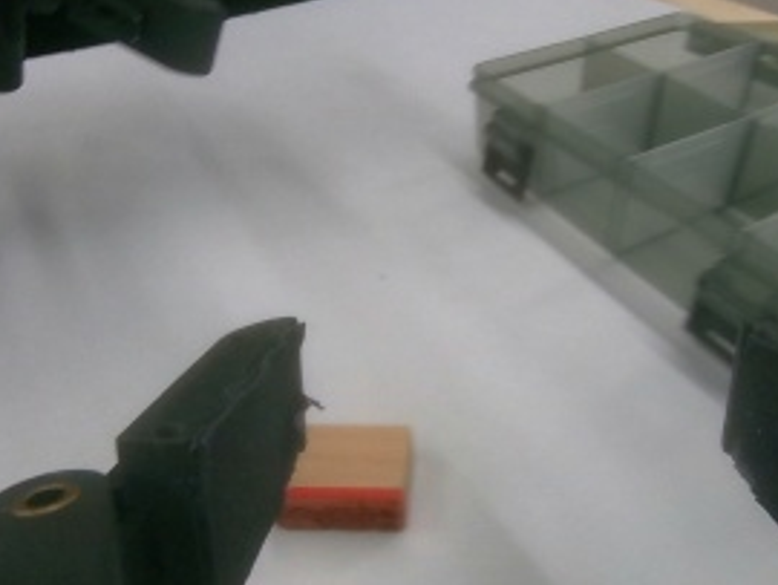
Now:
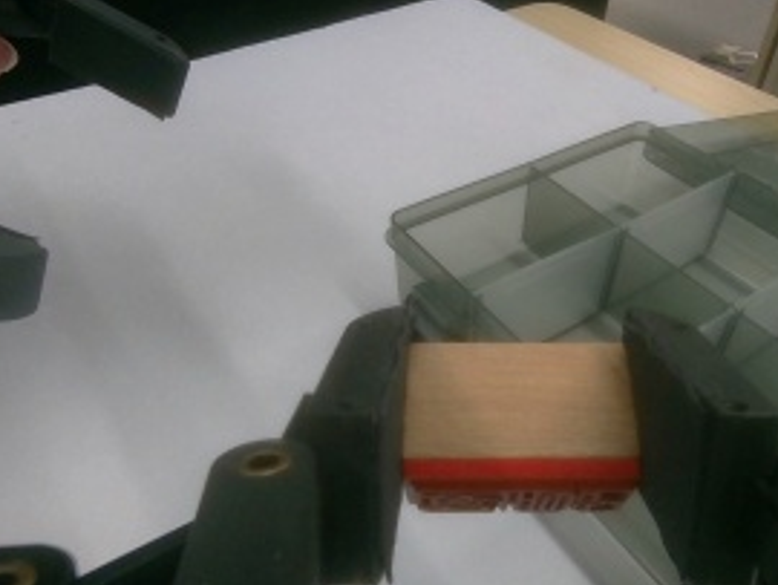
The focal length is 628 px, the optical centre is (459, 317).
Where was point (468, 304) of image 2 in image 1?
[534, 119]
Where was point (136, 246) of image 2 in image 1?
[262, 120]
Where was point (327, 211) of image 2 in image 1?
[414, 98]
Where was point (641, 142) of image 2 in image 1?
[684, 32]
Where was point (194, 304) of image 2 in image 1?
[311, 155]
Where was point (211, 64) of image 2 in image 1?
[311, 4]
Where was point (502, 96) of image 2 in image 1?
[562, 22]
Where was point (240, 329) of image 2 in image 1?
[349, 170]
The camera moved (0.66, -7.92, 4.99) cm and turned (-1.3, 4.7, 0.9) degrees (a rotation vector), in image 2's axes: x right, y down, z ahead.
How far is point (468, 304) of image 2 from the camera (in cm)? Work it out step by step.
Same point in image 1: (534, 119)
Lens distortion: small
Without the rotation = (534, 119) rotated by (1.3, -4.7, -0.9) degrees = (479, 104)
Disparity in y = 104 - 304 = -200 px
Pixels from centre = 104 - 317 = -213 px
Depth = (focal length · move down - pixels from centre · move ahead) / disparity = (628 · (-7.92) - (-213) · 4.99) / (-200) = (-4973.76 - (-1062.87)) / (-200) = -3910.89 / (-200) = 19.6 cm
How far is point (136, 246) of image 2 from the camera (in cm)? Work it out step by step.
Same point in image 1: (262, 120)
Lens distortion: small
Without the rotation = (262, 120) rotated by (1.3, -4.7, -0.9) degrees = (199, 102)
Disparity in y = 102 - 246 = -144 px
Pixels from centre = 102 - 317 = -215 px
Depth = (focal length · move down - pixels from centre · move ahead) / disparity = (628 · (-7.92) - (-215) · 4.99) / (-144) = (-4973.76 - (-1072.85)) / (-144) = -3900.91 / (-144) = 27.1 cm
